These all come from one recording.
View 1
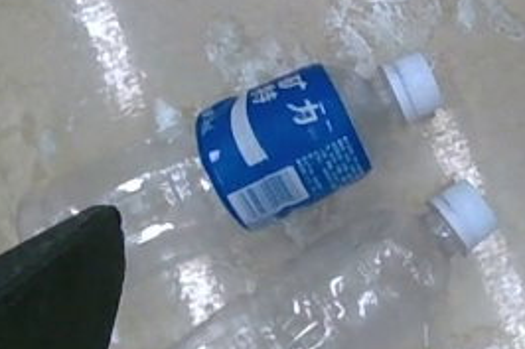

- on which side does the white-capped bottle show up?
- Right
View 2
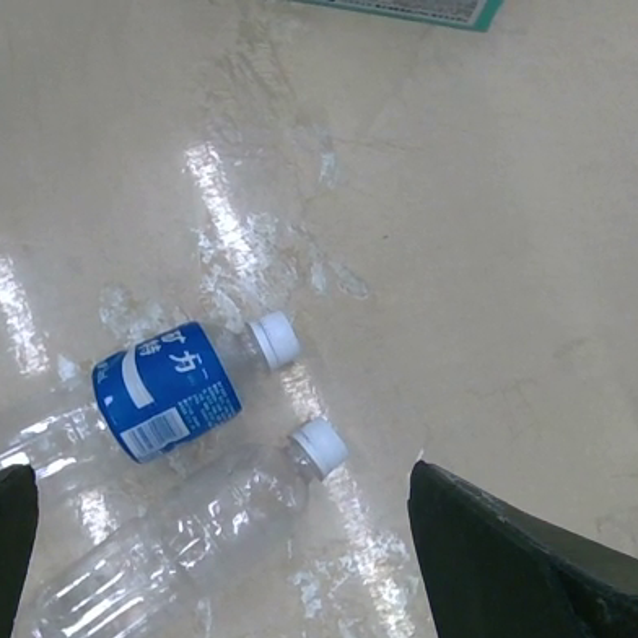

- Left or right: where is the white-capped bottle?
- Left
